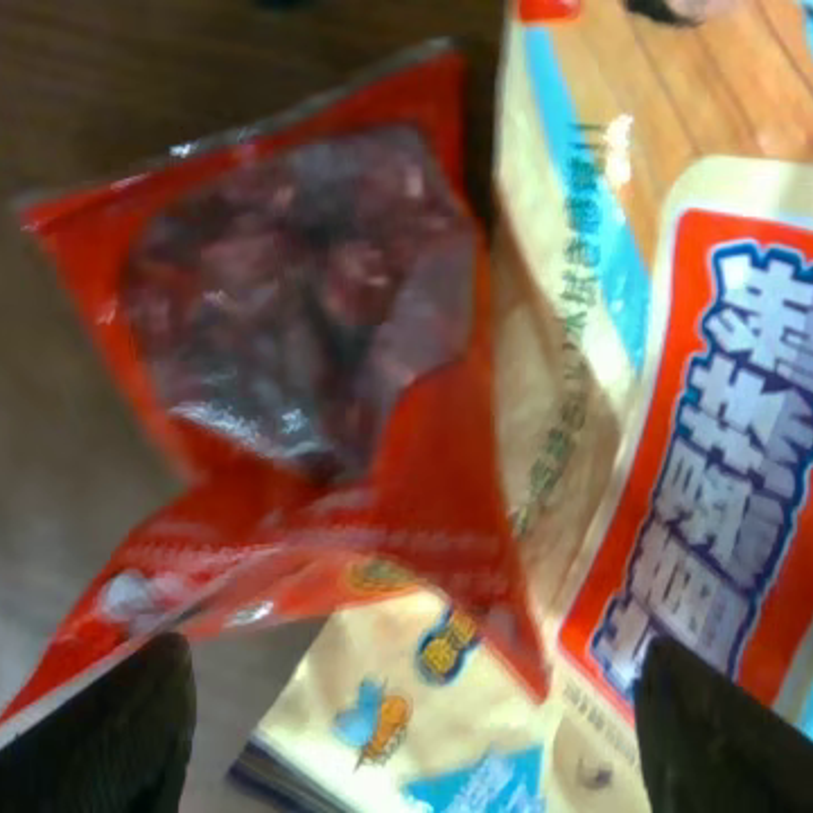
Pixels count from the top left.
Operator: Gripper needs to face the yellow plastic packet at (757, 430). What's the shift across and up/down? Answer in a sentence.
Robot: In the plane normal to the approach direction, the tool must move to align with the yellow plastic packet at (757, 430) by 4.9 centimeters to the right and 2.5 centimeters up.
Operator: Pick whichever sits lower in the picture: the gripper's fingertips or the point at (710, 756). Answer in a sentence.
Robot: In the picture, the point at (710, 756) appears lower than the gripper's fingertips.
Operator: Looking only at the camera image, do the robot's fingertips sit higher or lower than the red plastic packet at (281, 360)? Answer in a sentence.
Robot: In the camera image, the robot's fingertips appear lower than the red plastic packet at (281, 360).
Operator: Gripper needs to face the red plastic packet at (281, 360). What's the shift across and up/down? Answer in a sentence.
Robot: In the plane normal to the approach direction, the tool must move to align with the red plastic packet at (281, 360) by 2.7 centimeters to the left and 1.6 centimeters up.
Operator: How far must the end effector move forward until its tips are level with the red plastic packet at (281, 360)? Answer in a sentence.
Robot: To be level with the red plastic packet at (281, 360), the gripper must still advance 7.1 centimeters.
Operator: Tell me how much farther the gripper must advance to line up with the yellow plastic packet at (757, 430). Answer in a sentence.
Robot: The axial distance from the jaws to the yellow plastic packet at (757, 430) is 2.1 centimeters.
